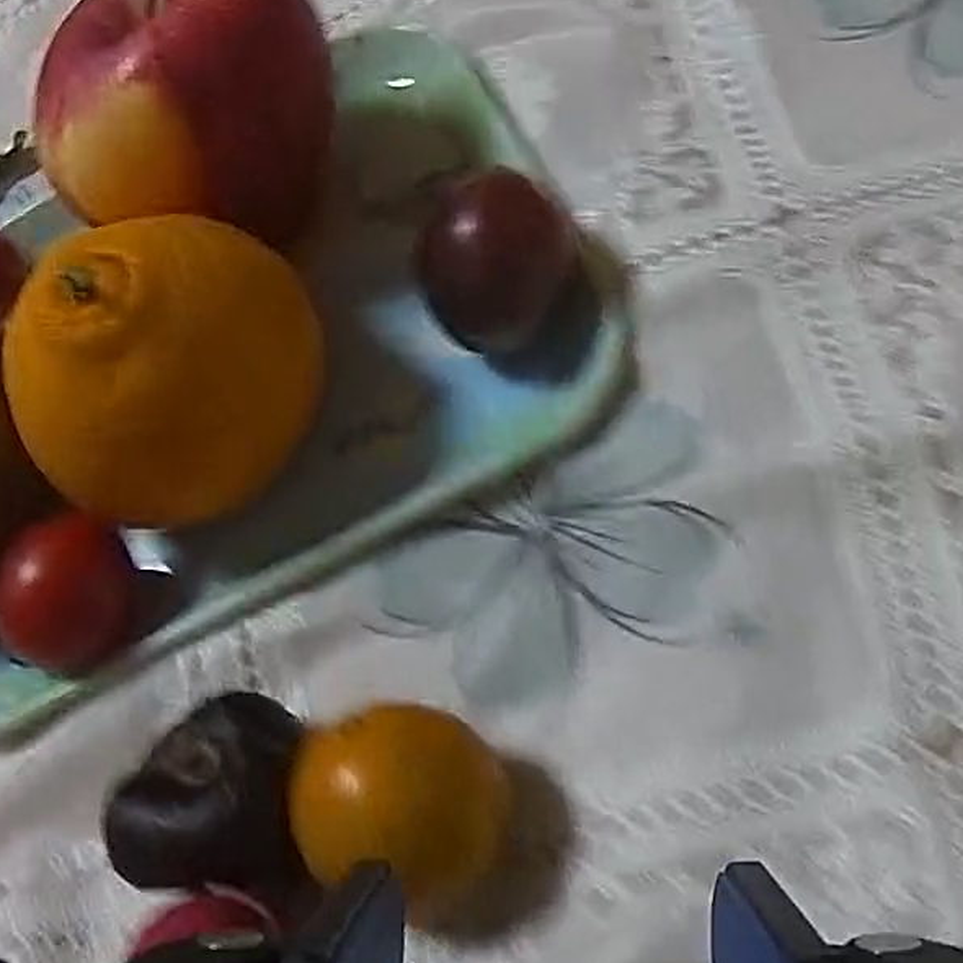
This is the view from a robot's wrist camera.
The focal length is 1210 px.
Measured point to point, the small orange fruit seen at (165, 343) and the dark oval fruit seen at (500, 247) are 7.2 centimetres apart.
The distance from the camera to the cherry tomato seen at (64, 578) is 24.3 centimetres.
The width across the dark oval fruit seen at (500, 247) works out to 3.2 centimetres.
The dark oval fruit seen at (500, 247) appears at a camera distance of 24.5 centimetres.
